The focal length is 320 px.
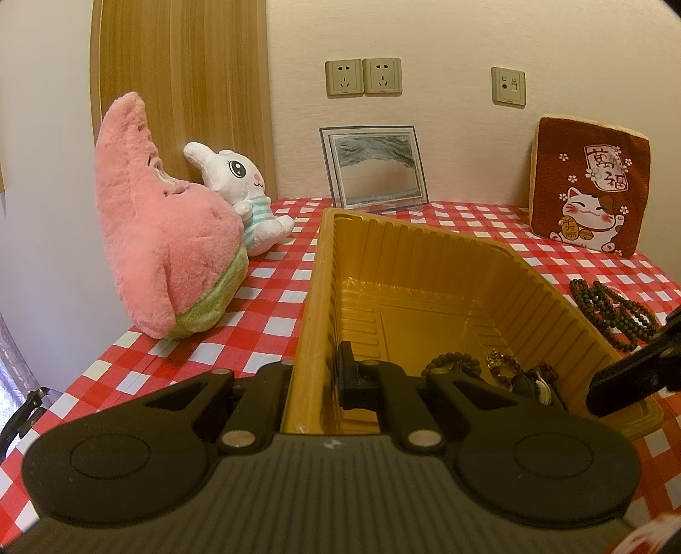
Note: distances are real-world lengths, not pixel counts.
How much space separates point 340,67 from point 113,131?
54.8cm

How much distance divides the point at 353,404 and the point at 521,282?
0.805 ft

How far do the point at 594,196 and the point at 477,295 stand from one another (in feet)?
1.093

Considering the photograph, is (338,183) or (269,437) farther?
(338,183)

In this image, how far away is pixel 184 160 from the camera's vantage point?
15.16 inches

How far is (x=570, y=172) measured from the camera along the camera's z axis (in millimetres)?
407

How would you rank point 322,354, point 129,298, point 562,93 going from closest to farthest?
point 322,354, point 129,298, point 562,93

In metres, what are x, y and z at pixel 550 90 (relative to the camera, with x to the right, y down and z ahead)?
(0.511, -0.416, 0.517)

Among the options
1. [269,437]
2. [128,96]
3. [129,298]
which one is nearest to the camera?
[269,437]

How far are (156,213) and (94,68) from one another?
0.633 ft

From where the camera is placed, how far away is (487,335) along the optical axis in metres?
0.261

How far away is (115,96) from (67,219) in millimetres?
167

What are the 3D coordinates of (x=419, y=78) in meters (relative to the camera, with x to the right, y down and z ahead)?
(0.193, -0.417, 0.583)

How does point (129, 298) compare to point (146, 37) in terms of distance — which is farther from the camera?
point (146, 37)

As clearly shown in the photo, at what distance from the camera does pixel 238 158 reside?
0.409 m

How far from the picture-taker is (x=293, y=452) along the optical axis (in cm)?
5.6

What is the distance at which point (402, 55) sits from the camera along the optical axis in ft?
1.853

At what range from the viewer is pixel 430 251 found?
0.311m

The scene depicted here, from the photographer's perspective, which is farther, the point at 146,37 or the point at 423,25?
the point at 423,25

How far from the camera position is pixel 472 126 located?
60.7 cm

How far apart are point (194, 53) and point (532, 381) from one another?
21.64 inches

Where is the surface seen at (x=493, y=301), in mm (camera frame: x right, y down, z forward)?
(166, 33, 294)

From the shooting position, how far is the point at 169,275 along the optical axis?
227mm
